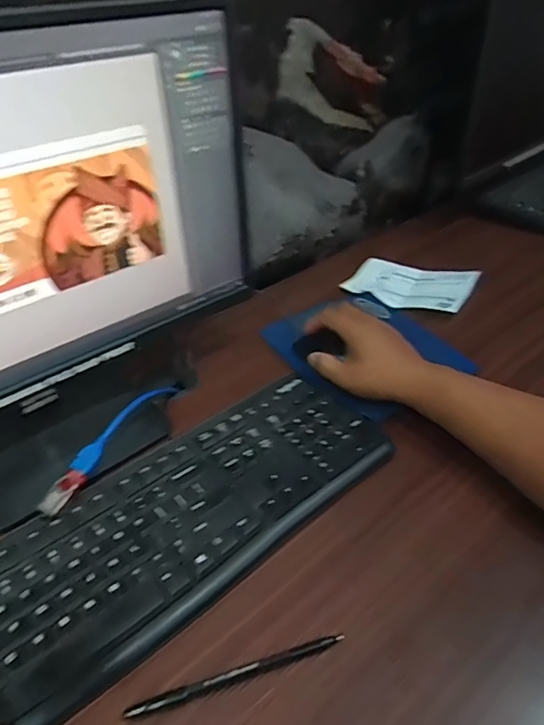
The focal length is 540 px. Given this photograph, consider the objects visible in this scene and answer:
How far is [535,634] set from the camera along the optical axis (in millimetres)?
397

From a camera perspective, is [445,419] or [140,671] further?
[445,419]

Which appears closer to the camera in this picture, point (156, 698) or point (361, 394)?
point (156, 698)

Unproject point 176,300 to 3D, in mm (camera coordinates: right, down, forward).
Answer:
(-99, -65, 557)

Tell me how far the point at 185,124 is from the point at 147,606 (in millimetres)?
393

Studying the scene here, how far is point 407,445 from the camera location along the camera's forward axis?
52.0 cm

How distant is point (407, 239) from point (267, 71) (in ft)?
1.70

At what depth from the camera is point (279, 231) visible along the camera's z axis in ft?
2.62

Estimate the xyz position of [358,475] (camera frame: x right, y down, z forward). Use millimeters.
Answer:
(78, 102, 484)

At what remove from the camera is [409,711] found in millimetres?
355

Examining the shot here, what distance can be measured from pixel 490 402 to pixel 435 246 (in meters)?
0.66

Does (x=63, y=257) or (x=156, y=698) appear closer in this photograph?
(x=156, y=698)

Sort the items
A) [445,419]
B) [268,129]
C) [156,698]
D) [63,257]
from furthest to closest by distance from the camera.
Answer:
[268,129], [445,419], [63,257], [156,698]

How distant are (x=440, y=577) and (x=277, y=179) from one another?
1.790 feet

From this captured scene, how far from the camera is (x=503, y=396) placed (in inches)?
19.07

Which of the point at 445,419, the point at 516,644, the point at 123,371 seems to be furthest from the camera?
the point at 123,371

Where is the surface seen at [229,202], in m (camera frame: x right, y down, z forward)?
(-0.043, -0.163, 0.543)

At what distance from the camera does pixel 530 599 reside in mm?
417

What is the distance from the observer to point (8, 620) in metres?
0.38

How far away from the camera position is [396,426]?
0.54 metres

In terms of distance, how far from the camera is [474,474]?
498 millimetres

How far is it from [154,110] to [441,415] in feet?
1.24
